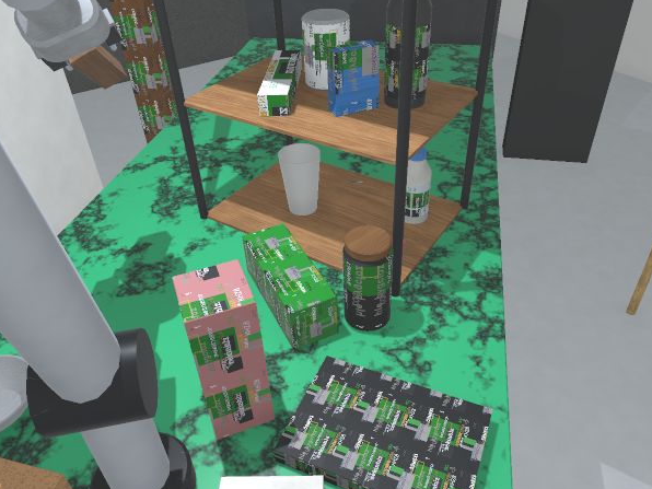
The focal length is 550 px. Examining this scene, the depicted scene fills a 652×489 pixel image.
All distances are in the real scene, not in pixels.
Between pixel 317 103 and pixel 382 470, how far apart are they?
21.07 inches

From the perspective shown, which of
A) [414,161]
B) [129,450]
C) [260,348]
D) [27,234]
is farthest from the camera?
[414,161]

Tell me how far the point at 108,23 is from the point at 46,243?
35.7 centimetres

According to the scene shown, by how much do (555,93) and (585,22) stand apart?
315 millimetres

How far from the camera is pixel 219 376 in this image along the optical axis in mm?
590

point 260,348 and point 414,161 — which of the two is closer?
point 260,348

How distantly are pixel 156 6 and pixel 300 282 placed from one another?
44.3 cm

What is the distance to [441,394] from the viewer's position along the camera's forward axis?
0.664m

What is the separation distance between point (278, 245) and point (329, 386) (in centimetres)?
23.8

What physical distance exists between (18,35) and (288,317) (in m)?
1.242

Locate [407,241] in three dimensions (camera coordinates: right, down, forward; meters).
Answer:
(0.138, -0.006, 0.927)

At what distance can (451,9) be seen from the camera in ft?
5.390

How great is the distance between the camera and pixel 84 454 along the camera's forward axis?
0.644 m

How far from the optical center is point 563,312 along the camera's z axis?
1865mm

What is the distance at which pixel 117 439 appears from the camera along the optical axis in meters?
0.497

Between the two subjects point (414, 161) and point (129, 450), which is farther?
point (414, 161)

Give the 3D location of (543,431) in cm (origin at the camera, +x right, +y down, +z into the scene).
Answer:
(59.8, 51.5, 151.6)

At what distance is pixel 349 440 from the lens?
62.0 cm

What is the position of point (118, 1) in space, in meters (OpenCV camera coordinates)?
(-0.873, -1.023, 2.308)

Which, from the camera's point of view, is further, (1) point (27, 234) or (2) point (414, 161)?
(2) point (414, 161)

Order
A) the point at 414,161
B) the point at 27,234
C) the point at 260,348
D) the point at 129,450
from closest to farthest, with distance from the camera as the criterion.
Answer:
the point at 27,234, the point at 129,450, the point at 260,348, the point at 414,161

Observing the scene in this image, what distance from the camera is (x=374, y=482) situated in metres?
0.580

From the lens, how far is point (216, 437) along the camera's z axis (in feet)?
2.124
